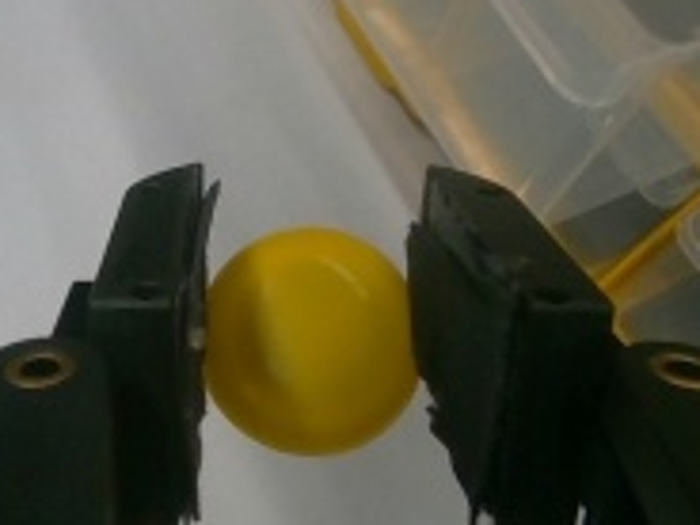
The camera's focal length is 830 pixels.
is the spot at <85, 363> closer than 20 centimeters to the camera
Format: JSON
=> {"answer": true}
Range to the spot at <97, 443> (centimeters)? No need to be exact. Format: JSON
=> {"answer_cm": 6}
closest to cam between the spot at <100, 70> and the yellow ball @ <310, 344>? Format: JSON
=> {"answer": "yellow ball @ <310, 344>"}
How far is the spot at <344, 481> from me, looking through this camera (centimeters)? No need to be exact. Format: JSON
=> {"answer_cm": 30}
How far back from the lens is the spot at <504, 488> (centimeters)? No need to be exact. Format: JSON
=> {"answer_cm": 8}
What depth would a depth sensor at the camera report for the spot at <302, 420> (centimeters)? No need to be exact. Format: JSON
=> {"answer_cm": 9}
